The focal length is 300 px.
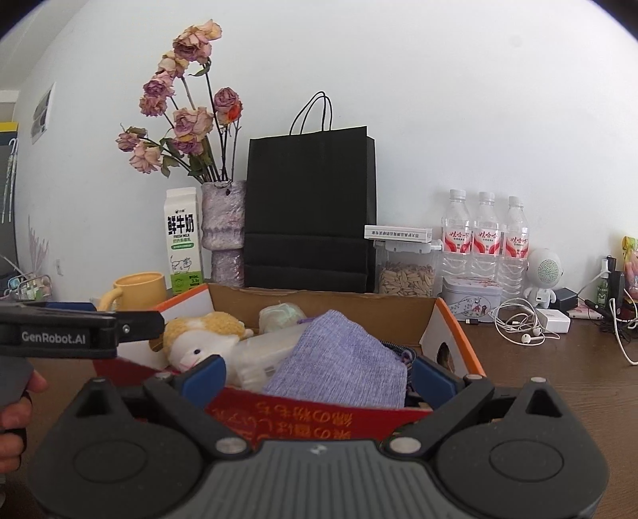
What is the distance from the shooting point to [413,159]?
0.543 metres

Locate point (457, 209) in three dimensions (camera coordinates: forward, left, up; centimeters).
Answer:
(51.6, -26.6, 15.2)

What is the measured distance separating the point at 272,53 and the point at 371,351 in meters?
0.729

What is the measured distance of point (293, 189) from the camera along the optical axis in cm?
53.3

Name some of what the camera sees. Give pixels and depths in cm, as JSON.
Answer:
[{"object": "purple cloth pouch", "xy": [339, 359], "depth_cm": 22.5}]

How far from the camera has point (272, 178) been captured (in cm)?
54.2

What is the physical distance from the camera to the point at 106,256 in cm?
93.2

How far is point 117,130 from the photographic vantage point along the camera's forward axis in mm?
782

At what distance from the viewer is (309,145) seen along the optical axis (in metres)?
0.508

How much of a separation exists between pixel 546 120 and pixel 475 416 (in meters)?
0.685

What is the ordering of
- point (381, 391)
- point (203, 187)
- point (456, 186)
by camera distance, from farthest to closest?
point (203, 187)
point (456, 186)
point (381, 391)

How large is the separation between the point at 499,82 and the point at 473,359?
0.606 metres

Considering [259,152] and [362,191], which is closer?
[362,191]

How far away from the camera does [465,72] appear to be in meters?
0.449

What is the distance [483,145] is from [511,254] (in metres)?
0.228

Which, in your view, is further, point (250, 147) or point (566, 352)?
point (250, 147)

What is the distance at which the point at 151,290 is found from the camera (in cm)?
41.5

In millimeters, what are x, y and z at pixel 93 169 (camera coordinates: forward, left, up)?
(866, 913, 480)
